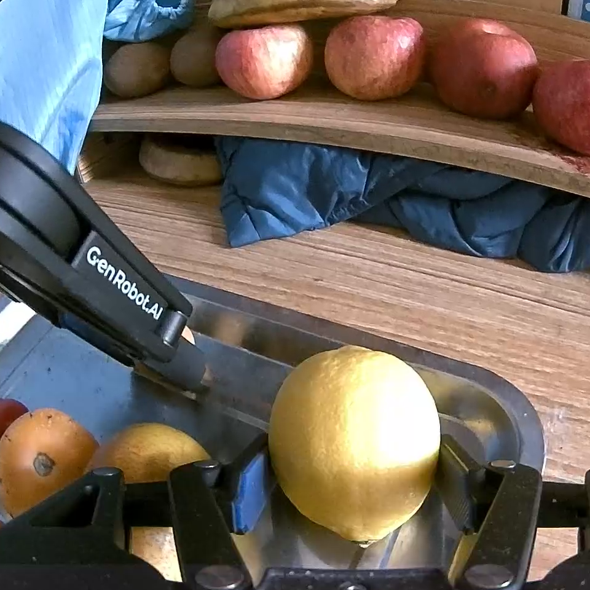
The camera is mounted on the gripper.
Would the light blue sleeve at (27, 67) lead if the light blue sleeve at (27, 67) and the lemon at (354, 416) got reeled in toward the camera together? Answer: no
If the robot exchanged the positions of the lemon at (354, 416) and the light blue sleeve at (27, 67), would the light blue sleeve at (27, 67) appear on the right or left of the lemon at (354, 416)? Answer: right
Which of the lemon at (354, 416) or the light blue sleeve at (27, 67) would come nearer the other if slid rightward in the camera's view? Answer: the light blue sleeve
